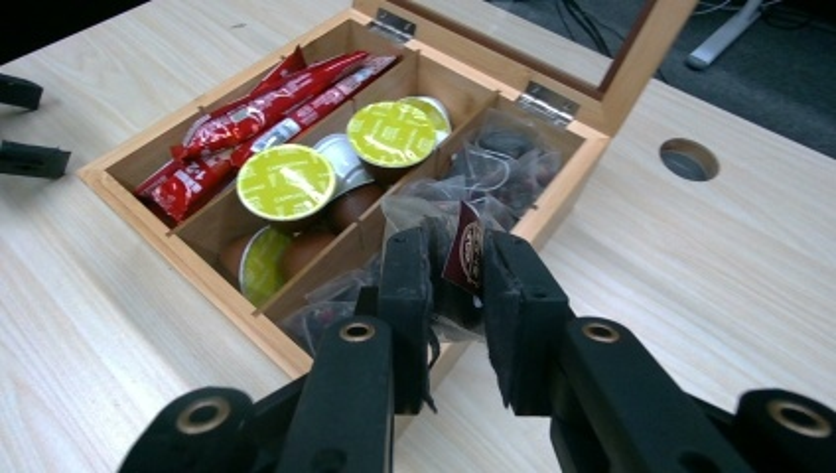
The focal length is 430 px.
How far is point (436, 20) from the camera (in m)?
0.31
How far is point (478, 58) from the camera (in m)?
0.30
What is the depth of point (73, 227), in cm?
31.1
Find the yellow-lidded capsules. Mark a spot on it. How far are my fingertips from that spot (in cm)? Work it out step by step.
Where the fingertips would meet: pixel (451, 261), depth ≈ 11.2 cm
Yellow-lidded capsules: pixel (286, 182), depth ≈ 23.5 cm
Forward = object depth - fingertip depth = 23.5 - 11.2 = 12.3 cm
Right of the fingertips ≈ -8.0 cm
Down from the fingertips ≈ -3.6 cm
Straight-line distance = √(forward² + right² + down²) = √(12.3² + (-8.0)² + (-3.6)²) = 15.1 cm
